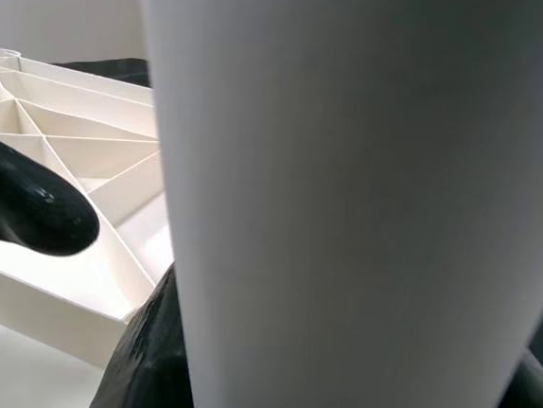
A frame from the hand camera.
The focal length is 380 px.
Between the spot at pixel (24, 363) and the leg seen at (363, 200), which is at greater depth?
the spot at pixel (24, 363)

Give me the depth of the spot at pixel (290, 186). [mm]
~50 millimeters

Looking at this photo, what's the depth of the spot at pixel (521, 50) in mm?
~43 millimeters

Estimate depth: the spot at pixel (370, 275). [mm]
~54 millimeters

